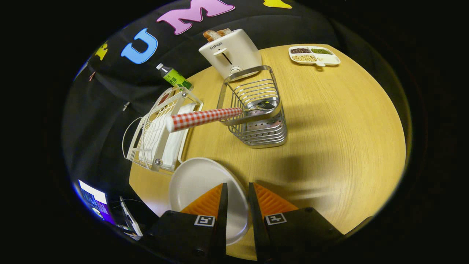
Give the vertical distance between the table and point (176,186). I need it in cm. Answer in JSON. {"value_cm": 2.1}
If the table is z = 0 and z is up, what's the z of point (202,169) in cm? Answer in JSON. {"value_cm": 1.7}
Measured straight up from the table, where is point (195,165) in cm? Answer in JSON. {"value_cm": 2.3}
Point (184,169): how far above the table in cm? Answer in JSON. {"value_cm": 2.8}
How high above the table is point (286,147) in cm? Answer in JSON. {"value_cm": 0.0}
